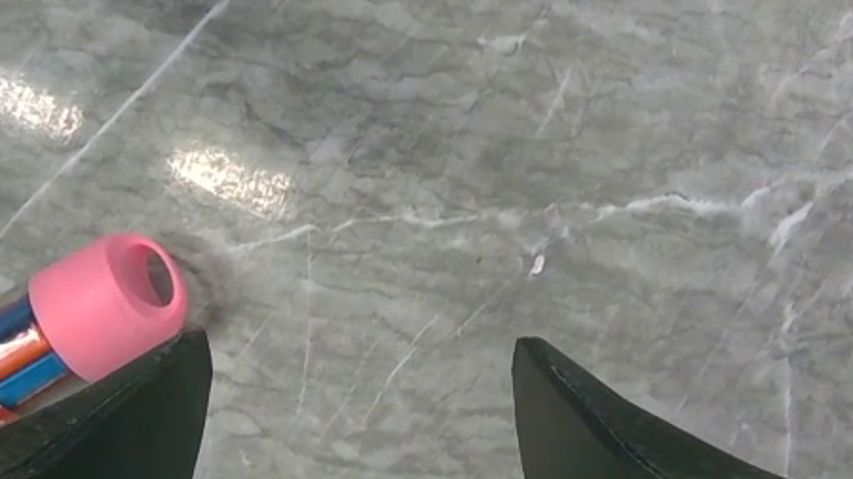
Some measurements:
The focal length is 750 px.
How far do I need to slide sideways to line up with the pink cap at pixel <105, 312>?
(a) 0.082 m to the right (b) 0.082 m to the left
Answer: b
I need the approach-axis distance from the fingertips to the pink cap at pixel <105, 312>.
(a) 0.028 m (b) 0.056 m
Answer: b
